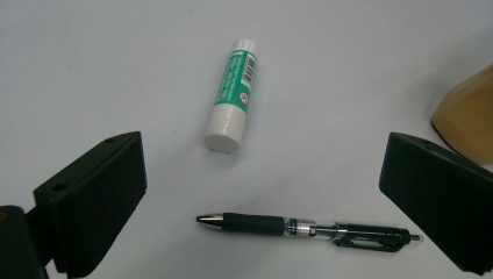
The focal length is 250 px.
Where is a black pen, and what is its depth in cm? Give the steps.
Pixel: (370, 237)
Edge pixels: (197, 221), (409, 241)
Apparent span = √((409 − 197)² + (241 − 221)²) = 213 px
Real span ≈ 13.9 cm
Depth = focal length × real span / apparent span = 250 × 13.9 / 213 = 16.3 cm
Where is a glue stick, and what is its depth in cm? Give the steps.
Pixel: (228, 113)
Edge pixels: (219, 92), (247, 99)
Apparent span = √((247 − 219)² + (99 − 92)²) = 29 px
Real span ≈ 2.1 cm
Depth = focal length × real span / apparent span = 250 × 2.1 / 29 = 18.1 cm
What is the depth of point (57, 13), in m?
0.225
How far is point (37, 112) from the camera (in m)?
0.178
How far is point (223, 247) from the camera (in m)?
0.155
